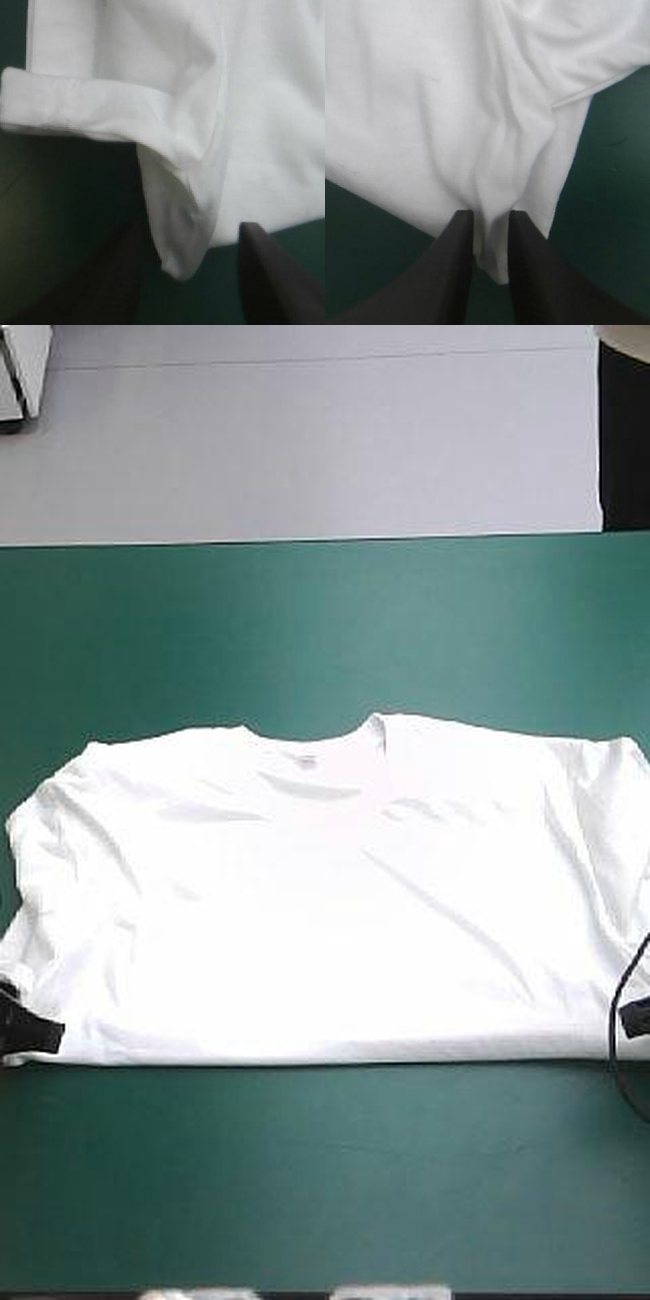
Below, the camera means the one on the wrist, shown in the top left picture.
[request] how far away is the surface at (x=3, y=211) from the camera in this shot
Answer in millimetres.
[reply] Around 170 mm.
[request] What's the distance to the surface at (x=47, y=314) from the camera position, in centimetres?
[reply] Close to 7.4 cm.
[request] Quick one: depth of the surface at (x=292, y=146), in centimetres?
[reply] I'd estimate 16.7 cm.
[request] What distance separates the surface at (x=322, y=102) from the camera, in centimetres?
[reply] About 17.0 cm.
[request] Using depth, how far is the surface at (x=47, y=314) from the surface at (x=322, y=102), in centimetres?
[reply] My estimate is 14.3 cm.
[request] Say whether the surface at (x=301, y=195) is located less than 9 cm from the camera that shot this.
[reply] No.
